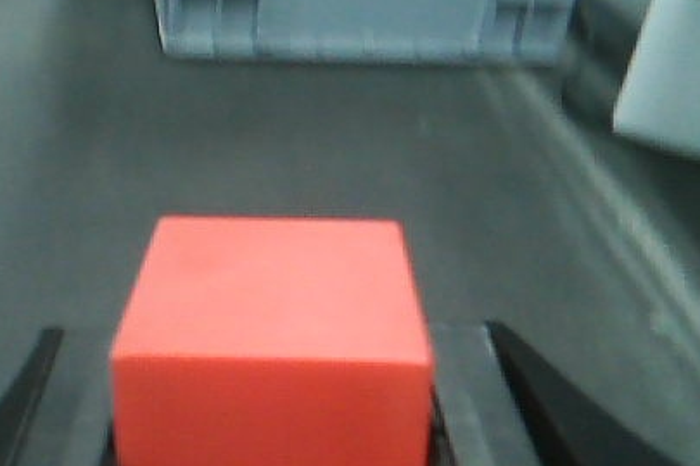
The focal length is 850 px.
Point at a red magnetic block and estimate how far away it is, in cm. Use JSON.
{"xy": [272, 351], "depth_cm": 8.7}
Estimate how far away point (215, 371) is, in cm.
8.7
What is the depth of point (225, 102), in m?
0.71
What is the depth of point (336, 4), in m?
0.78
